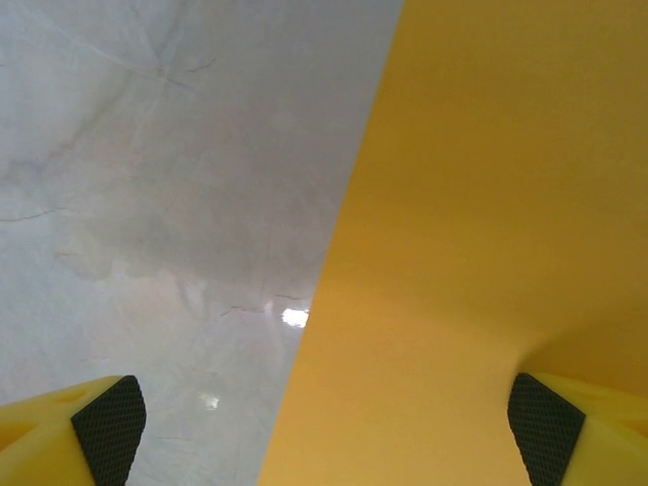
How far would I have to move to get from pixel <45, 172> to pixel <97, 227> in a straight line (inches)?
0.9

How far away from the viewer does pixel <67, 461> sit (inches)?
2.7

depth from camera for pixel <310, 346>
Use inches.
4.4

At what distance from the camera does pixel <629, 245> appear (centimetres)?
7.5

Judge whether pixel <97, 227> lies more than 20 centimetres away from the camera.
No

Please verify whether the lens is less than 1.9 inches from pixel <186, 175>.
No

